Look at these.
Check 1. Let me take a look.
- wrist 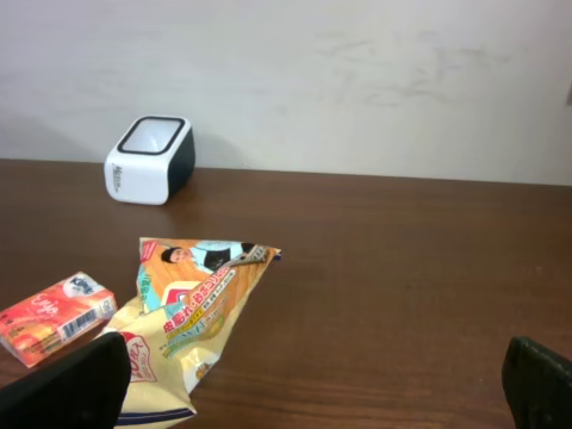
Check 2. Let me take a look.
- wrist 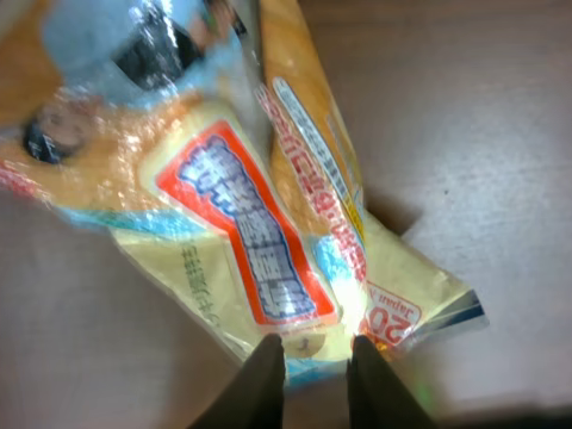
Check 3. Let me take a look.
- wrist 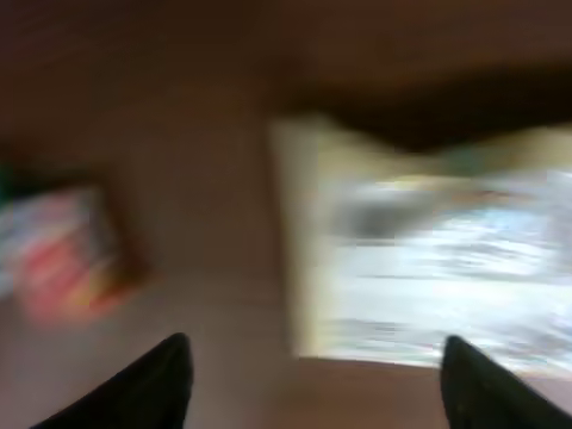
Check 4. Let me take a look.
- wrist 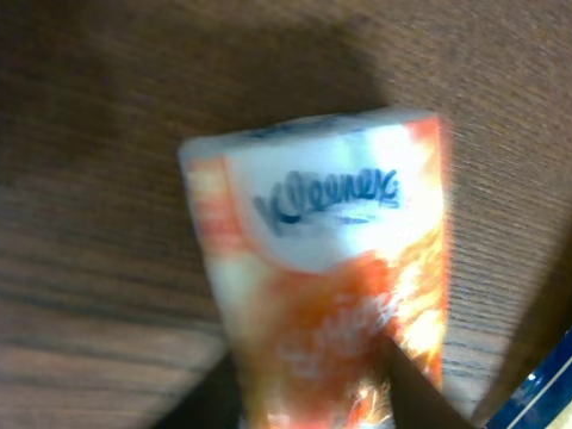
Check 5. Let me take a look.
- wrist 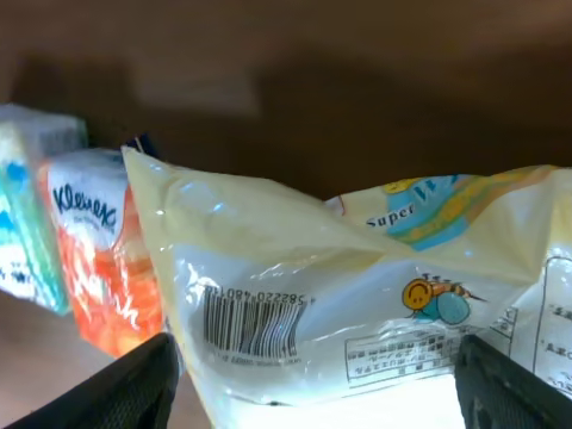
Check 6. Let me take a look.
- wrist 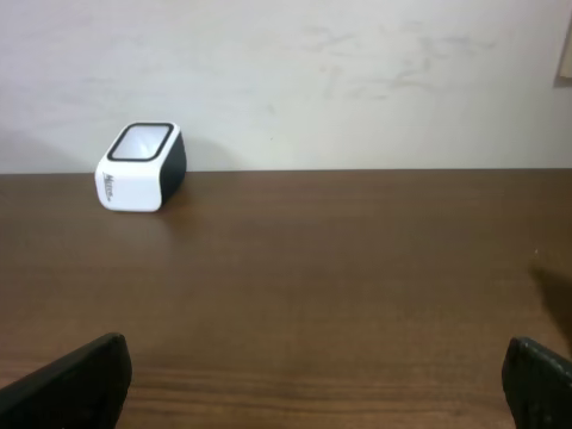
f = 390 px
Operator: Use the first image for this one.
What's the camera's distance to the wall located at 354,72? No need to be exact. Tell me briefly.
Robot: It's roughly 57 cm from the lens.
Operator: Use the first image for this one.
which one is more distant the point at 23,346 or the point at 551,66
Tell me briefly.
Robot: The point at 551,66 is deeper.
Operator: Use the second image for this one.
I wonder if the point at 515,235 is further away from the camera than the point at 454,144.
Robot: Yes
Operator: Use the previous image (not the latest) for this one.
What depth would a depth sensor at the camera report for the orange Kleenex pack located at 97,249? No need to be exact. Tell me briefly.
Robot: 14 cm from the camera.
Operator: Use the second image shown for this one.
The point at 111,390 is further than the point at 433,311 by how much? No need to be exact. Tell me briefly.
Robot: 10 cm, approximately.
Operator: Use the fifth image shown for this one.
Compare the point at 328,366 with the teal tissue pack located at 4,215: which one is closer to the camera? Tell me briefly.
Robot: Looks like the point at 328,366.
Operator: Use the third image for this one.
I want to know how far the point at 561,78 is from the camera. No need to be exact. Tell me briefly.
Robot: The camera is 16 cm from the point at 561,78.
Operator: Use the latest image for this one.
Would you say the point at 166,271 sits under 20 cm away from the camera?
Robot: No
